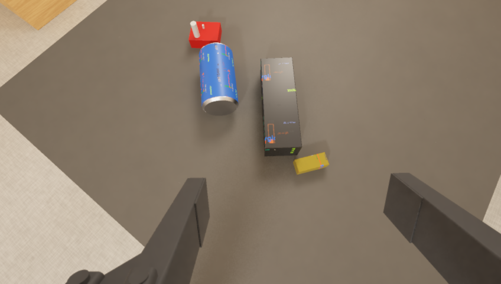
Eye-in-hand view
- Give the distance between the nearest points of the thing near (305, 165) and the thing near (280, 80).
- 0.4 inches
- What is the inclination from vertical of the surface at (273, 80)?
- 90°
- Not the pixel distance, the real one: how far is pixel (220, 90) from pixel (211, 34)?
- 6.7 inches
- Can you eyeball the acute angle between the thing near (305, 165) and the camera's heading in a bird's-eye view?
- 80°
